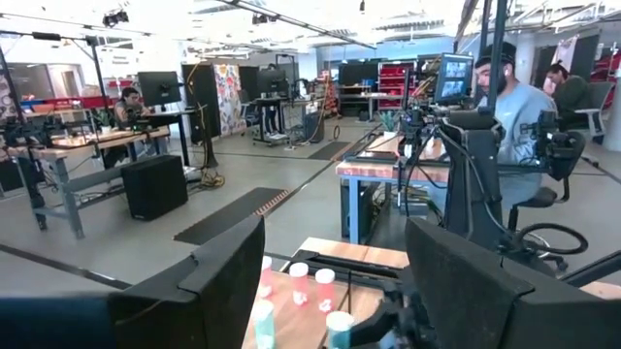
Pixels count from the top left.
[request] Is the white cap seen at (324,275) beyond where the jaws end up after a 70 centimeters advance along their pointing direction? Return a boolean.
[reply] False
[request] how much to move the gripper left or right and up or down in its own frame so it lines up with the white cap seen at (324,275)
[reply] 0.6 centimeters to the right; 23.5 centimeters down
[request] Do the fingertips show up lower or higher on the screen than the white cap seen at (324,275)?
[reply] Higher
